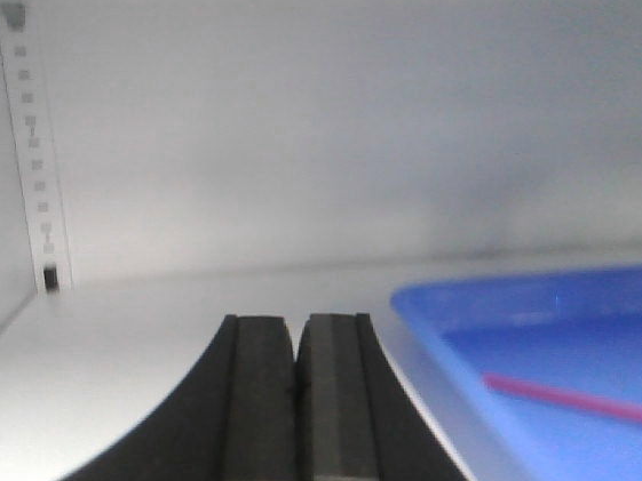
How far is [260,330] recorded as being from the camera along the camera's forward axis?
107 mm

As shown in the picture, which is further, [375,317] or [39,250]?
[39,250]

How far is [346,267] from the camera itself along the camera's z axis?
55.6cm

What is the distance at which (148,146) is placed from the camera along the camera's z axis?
0.500 metres

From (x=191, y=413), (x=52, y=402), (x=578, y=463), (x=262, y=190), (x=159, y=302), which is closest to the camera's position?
(x=191, y=413)

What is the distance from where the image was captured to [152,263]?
0.529 meters

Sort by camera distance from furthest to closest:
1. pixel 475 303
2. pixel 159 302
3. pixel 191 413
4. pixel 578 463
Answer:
pixel 159 302 → pixel 475 303 → pixel 578 463 → pixel 191 413

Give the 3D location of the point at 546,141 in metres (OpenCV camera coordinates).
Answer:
(0.220, -0.098, 0.564)

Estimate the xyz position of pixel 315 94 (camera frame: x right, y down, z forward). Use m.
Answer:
(-0.005, -0.134, 0.512)

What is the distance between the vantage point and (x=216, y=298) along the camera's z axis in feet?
1.570

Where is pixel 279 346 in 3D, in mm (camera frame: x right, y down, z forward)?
(-7, 19, 102)

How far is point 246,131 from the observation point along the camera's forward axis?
1.678 feet

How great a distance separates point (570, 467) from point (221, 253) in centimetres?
35.0

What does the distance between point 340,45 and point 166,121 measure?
17.0 centimetres

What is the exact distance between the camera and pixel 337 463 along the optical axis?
0.075 m

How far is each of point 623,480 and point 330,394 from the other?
9.32 inches

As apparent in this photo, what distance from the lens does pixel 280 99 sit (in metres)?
0.508

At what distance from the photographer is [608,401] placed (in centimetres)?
32.2

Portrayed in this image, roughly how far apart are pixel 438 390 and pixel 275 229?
25.1 cm

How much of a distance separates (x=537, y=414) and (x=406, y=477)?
0.896ft

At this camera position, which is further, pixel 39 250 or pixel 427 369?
pixel 39 250

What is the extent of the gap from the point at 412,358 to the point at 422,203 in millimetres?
220

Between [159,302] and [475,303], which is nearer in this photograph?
[475,303]
